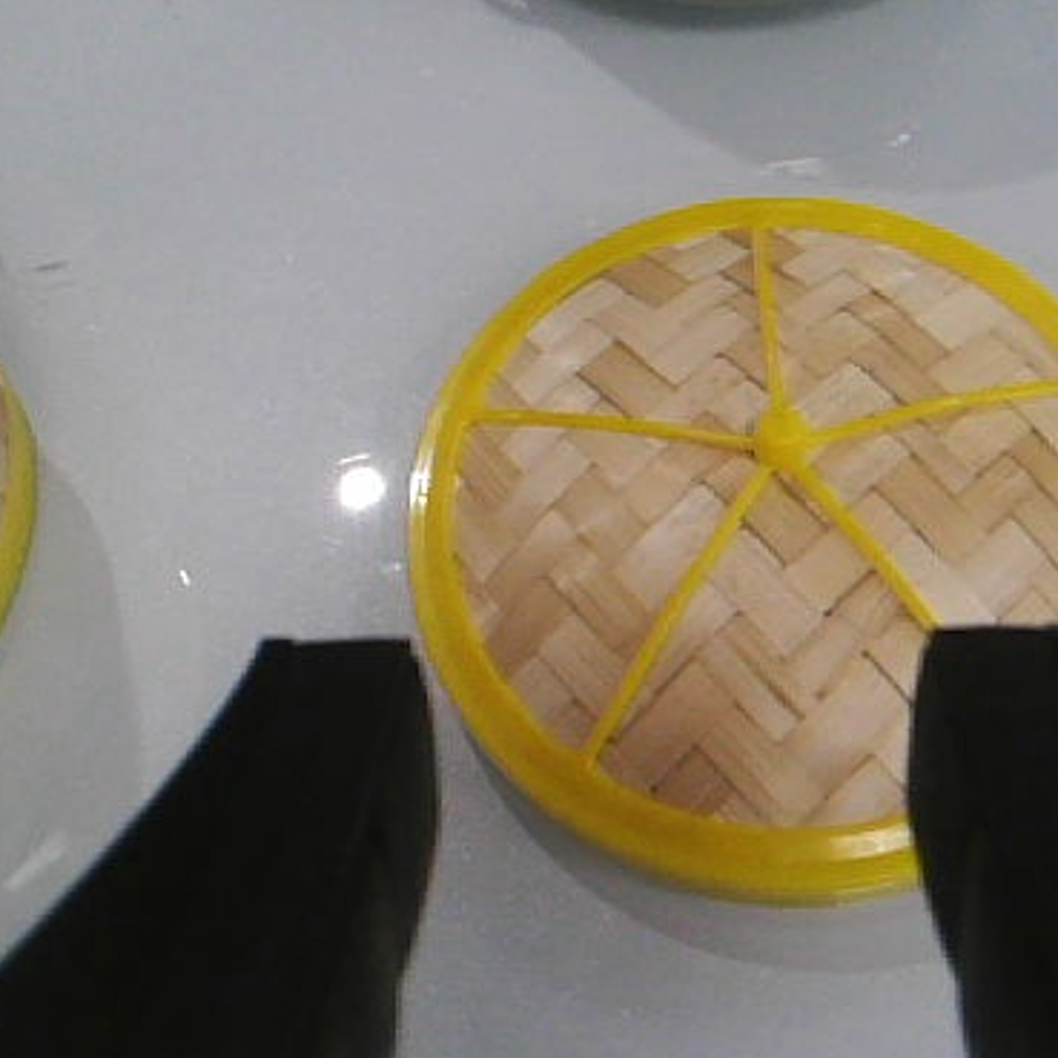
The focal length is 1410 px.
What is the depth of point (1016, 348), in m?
0.43
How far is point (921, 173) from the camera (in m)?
0.50
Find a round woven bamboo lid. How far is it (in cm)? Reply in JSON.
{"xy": [769, 442], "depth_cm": 39.2}
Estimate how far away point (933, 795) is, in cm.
10.2
